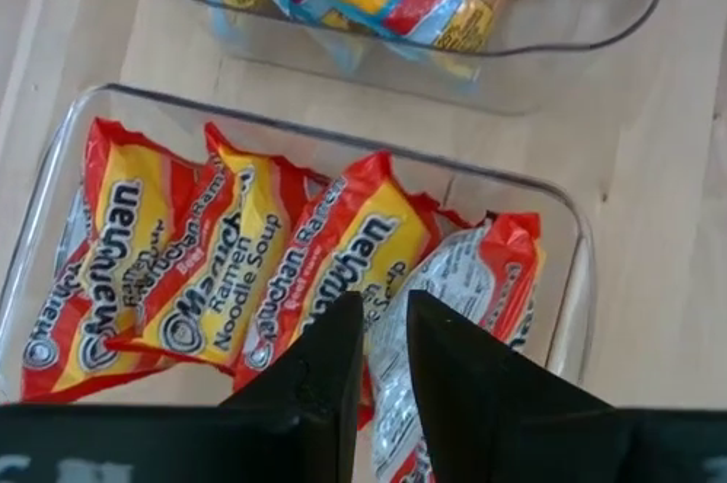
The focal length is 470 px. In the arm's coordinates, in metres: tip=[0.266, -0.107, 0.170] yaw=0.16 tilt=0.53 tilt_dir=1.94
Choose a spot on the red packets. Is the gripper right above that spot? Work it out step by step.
Red packets: pixel (203, 274)
Going straight down, the gripper lands at: (391, 307)
Gap right in the picture: about -0.092 m
Gap up in the picture: about 0.016 m
Picture right, in the arm's axes = (cos(yaw), sin(yaw)) = (cos(0.16), sin(0.16)) = (0.987, 0.159)
Picture up, in the arm's axes = (-sin(yaw), cos(yaw)) = (-0.159, 0.987)
Move = gap right * picture right + gap up * picture up = -0.092 * (0.987, 0.159) + 0.016 * (-0.159, 0.987) = (-0.093, 0.001) m
Target = tip + move = (0.266, -0.107) + (-0.093, 0.001) = (0.173, -0.106) m
Distance to move = sqrt((-0.093)^2 + 0.001^2) = 0.093 m
Lined up (within 0.02 m)? 0.093 >= 0.02, so no
